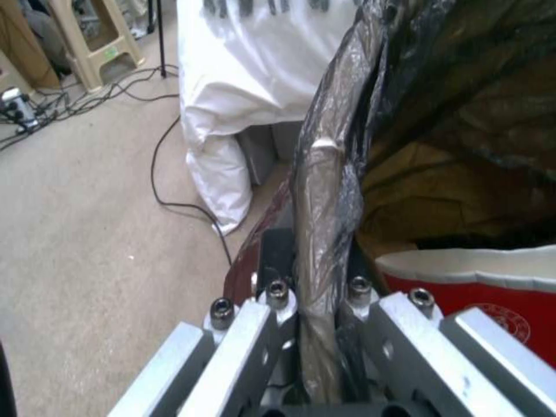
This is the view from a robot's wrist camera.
please estimate depth for the spot at (46, 330)
[A] 47.0 cm
[B] 71.9 cm
[C] 110.2 cm
[B]
how far away is the spot at (129, 135) from the spot at (53, 52)
[A] 42.0 cm
[B] 97.2 cm
[C] 63.9 cm
[B]
Work out how far the spot at (53, 52) is from the camera's viewpoint.
[A] 48.7 cm
[B] 166.7 cm
[C] 90.1 cm
[D] 26.3 cm
[B]
